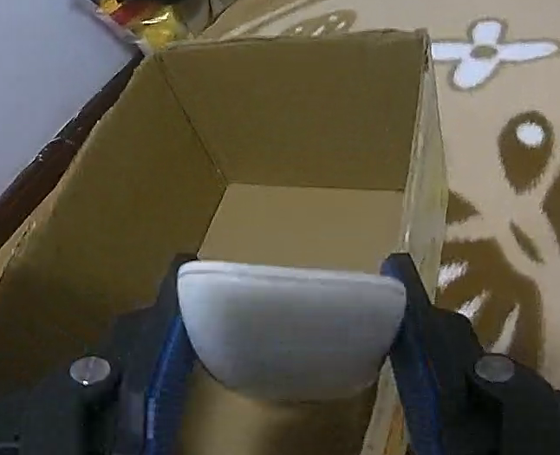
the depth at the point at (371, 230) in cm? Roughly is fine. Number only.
29
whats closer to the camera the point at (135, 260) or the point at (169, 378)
point at (169, 378)
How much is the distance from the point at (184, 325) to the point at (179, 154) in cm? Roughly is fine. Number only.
20
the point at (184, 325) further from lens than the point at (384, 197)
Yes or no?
no
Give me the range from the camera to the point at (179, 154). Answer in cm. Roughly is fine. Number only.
29
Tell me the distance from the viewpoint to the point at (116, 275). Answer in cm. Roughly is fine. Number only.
25
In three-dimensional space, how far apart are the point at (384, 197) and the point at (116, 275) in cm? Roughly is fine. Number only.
15
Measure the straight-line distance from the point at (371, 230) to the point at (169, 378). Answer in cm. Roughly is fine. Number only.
21
